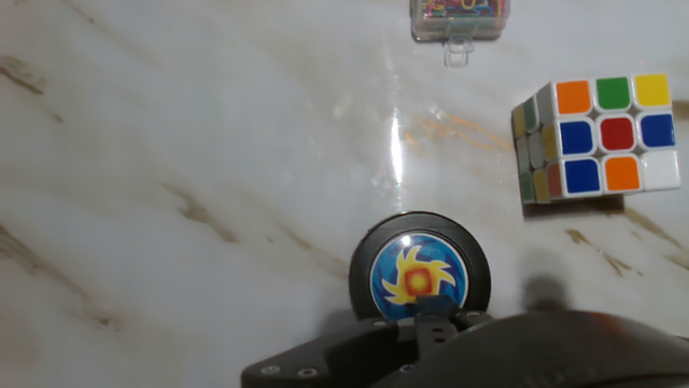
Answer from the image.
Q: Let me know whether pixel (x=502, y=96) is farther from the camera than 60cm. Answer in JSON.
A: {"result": false}
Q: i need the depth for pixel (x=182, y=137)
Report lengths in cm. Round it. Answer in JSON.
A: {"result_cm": 29}
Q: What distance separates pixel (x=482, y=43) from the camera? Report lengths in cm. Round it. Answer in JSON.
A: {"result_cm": 29}
